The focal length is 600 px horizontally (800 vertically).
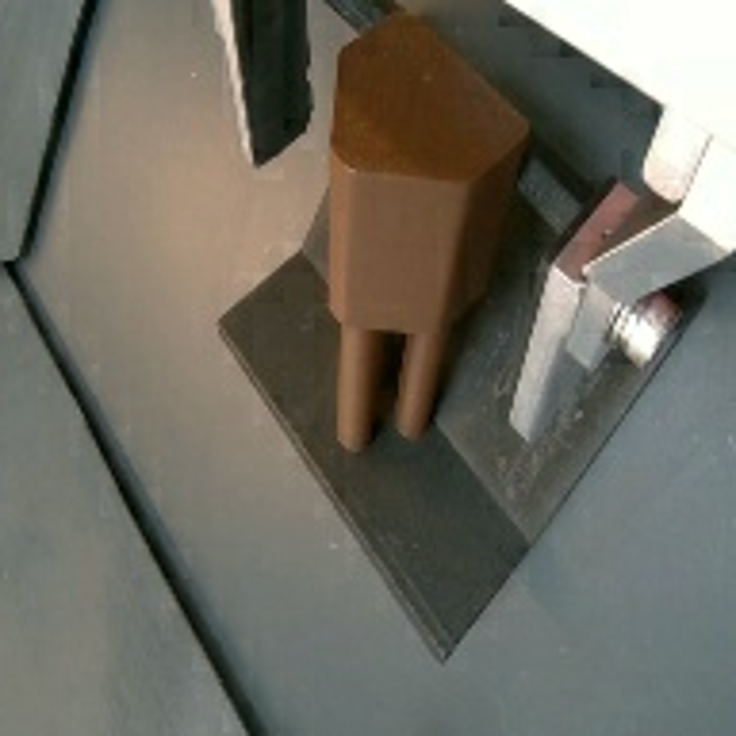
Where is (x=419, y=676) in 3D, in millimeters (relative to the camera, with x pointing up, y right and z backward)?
(-89, 20, -230)

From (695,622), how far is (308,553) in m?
0.15

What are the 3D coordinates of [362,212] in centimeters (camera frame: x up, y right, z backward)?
(2.4, -0.1, -12.5)

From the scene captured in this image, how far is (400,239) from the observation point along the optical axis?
0.424 ft

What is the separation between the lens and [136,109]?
0.30 meters

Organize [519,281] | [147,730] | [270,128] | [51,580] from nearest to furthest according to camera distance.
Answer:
[270,128], [519,281], [147,730], [51,580]

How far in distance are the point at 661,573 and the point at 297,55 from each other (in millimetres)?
153

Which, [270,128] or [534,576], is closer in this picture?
[270,128]

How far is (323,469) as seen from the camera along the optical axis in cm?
20.2

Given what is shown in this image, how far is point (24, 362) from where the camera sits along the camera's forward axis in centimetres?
34.1

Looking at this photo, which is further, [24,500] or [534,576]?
[24,500]

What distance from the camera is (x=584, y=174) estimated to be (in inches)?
7.23

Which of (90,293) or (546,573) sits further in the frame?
(90,293)

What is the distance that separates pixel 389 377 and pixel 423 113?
96mm

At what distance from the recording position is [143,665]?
28.2 cm

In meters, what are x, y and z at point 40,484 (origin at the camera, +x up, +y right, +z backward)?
(-0.047, -0.174, -0.315)

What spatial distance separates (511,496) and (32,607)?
9.47 inches

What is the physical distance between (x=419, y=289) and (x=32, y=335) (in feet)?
0.96

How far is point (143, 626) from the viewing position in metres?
0.29

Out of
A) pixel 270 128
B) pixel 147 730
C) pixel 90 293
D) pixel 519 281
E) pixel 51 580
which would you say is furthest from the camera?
pixel 90 293

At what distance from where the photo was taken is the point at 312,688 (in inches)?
10.30

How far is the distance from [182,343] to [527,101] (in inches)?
7.15

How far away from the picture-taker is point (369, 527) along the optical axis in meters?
0.20
